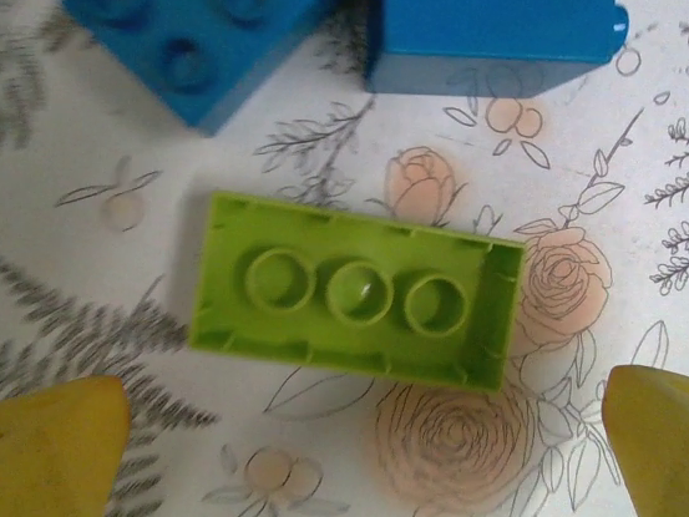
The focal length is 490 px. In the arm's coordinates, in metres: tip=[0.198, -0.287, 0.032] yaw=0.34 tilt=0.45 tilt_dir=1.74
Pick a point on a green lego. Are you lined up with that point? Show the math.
Green lego: at (305, 285)
Where the gripper would land: (361, 382)
Gap right in the image ≈ -0.012 m
Gap up in the image ≈ 0.021 m
Image right, in the arm's axes = (cos(yaw), sin(yaw)) = (cos(0.34), sin(0.34)) = (0.943, 0.333)
Image up, in the arm's axes = (-sin(yaw), cos(yaw)) = (-0.333, 0.943)
Move = gap right * image right + gap up * image up = -0.012 * (0.943, 0.333) + 0.021 * (-0.333, 0.943) = (-0.018, 0.016) m
New position = tip + move = (0.198, -0.287) + (-0.018, 0.016) = (0.180, -0.271) m
Distance to move = sqrt((-0.018)^2 + 0.016^2) = 0.024 m
Lined up (within 0.02 m)? 0.024 >= 0.02, so no
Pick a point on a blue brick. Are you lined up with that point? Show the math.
Blue brick: at (199, 3)
Where the gripper would land: (361, 382)
Gap right in the image ≈ -0.028 m
Gap up in the image ≈ 0.073 m
Image right, in the arm's axes = (cos(yaw), sin(yaw)) = (cos(0.34), sin(0.34)) = (0.943, 0.333)
Image up, in the arm's axes = (-sin(yaw), cos(yaw)) = (-0.333, 0.943)
Move = gap right * image right + gap up * image up = -0.028 * (0.943, 0.333) + 0.073 * (-0.333, 0.943) = (-0.051, 0.060) m
New position = tip + move = (0.198, -0.287) + (-0.051, 0.060) = (0.147, -0.227) m
Distance to move = sqrt((-0.051)^2 + 0.060^2) = 0.079 m
Lined up (within 0.02 m)? 0.079 >= 0.02, so no
